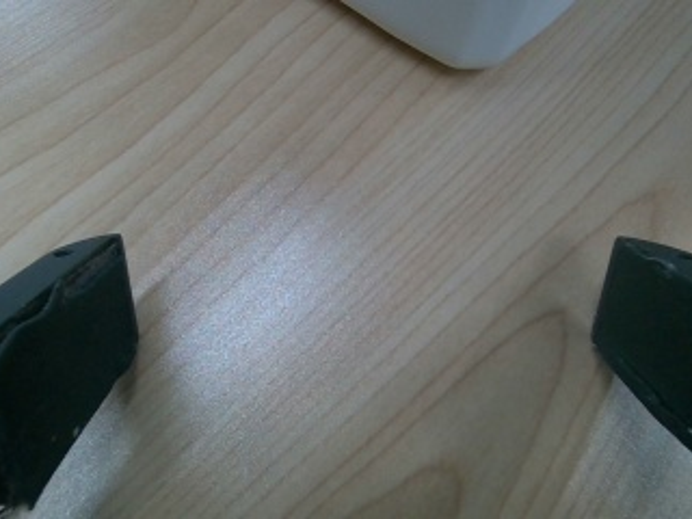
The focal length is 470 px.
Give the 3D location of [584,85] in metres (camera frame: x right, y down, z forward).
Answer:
(0.065, -0.047, 0.129)

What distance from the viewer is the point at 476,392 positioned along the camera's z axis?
97 millimetres

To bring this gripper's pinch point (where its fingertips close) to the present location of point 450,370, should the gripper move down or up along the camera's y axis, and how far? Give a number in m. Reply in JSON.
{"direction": "down", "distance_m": 0.021}

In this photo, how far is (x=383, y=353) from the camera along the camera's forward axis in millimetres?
99

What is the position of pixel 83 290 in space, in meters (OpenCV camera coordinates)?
(-0.040, 0.005, 0.070)

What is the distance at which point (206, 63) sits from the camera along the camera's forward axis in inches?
4.98

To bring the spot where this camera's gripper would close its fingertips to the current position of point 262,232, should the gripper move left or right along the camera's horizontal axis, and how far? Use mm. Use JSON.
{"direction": "left", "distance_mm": 27}

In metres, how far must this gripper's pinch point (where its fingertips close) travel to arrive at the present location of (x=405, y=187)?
0.02

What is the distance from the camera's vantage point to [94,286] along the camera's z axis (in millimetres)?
73

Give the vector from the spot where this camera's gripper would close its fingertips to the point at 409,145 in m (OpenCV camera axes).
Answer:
(0.009, -0.031, 0.007)

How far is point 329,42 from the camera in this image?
131 mm

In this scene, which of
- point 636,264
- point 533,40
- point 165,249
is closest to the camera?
point 636,264

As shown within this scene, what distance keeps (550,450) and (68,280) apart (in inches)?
3.63

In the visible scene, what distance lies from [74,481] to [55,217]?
58 mm

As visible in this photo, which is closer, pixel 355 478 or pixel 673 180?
pixel 355 478

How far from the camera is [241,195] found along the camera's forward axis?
11.2cm

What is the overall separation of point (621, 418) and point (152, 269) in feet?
0.34

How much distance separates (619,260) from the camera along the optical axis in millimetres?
82

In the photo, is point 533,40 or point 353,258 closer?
point 353,258

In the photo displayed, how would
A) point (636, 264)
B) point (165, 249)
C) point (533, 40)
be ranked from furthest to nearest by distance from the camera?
1. point (533, 40)
2. point (165, 249)
3. point (636, 264)

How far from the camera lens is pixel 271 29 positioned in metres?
0.13

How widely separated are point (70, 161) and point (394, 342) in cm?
9.0

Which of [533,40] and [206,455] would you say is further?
[533,40]

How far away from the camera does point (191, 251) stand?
0.348 ft

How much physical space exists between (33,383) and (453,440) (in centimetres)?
7.3

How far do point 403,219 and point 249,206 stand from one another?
0.04 meters

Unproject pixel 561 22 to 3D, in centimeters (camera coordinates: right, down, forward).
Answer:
(6.3, -6.9, 13.7)
